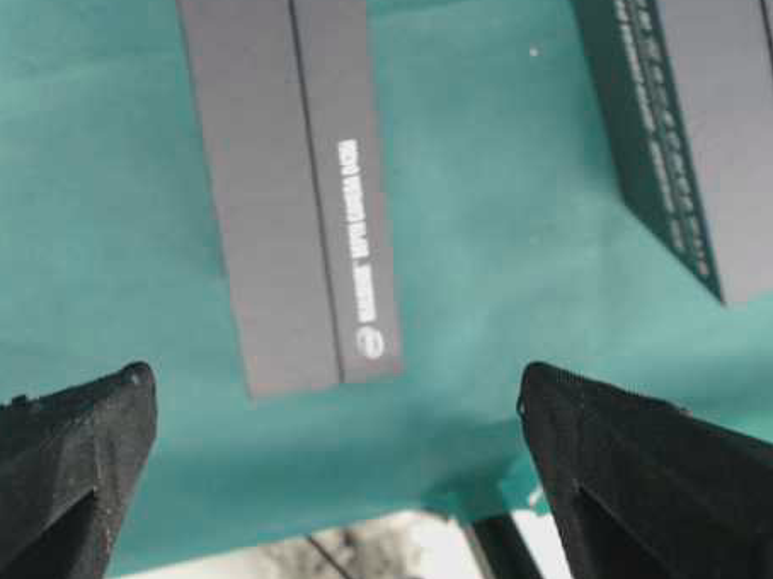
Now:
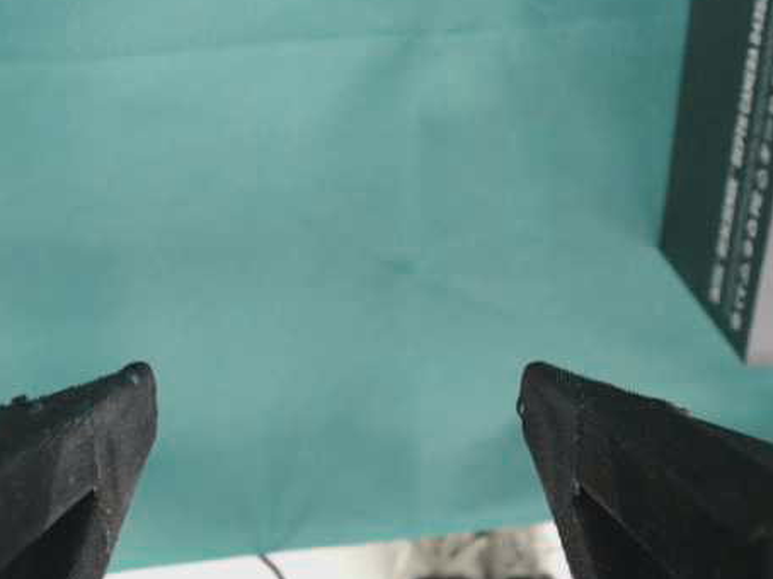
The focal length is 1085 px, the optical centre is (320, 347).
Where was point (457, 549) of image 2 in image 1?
[321, 562]
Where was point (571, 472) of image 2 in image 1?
on the gripper
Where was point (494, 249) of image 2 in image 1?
[58, 303]
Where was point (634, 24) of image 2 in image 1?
[136, 66]
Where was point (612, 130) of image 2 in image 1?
[146, 172]
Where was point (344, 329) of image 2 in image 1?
out of view
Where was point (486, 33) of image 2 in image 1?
out of view
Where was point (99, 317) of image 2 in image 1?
out of view
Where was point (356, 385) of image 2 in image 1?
out of view
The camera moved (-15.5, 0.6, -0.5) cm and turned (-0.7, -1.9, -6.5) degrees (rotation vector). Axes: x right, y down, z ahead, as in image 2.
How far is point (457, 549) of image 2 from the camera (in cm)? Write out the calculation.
Same point in image 1: (321, 562)
Lens distortion: small
Without the rotation = (321, 562) rotated by (0.7, 1.9, 6.5) degrees = (333, 549)
Disparity in x = 333 - 457 = -124 px
Pixels from centre = 333 - 320 = 13 px
Depth = (focal length · move right - pixels from centre · move ahead) / disparity = (1085 · (-15.5) - 13 · (-0.5)) / (-124) = (-16817.5 - (-6.5)) / (-124) = -16811 / (-124) = 135.6 cm
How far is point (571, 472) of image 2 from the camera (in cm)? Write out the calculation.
Same point in image 1: it moves with the camera, so can't triangulate
Estimated depth ≈ 14.7 cm
